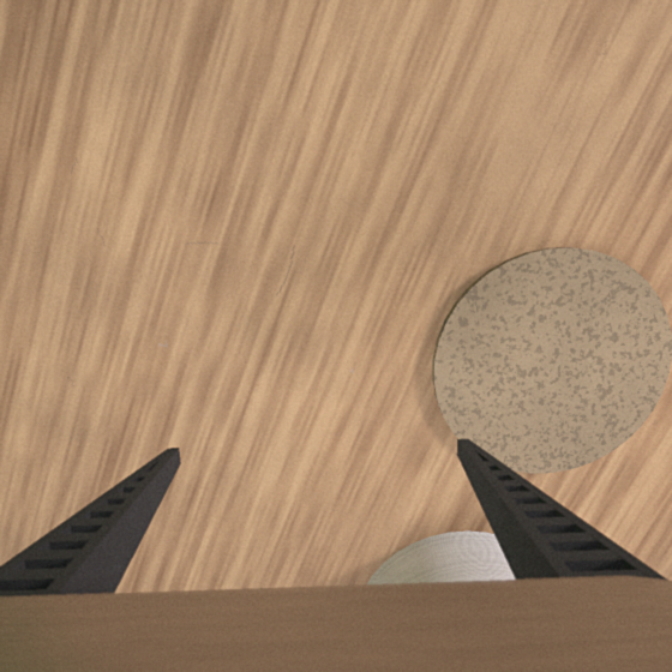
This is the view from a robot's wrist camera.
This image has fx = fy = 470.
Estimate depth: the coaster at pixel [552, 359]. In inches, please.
around 8.0 inches

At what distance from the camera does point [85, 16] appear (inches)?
around 6.8 inches

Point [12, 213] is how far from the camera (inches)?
around 7.5 inches

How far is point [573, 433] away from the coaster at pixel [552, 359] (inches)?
around 1.5 inches

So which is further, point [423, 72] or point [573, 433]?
point [573, 433]

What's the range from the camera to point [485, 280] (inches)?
around 7.7 inches

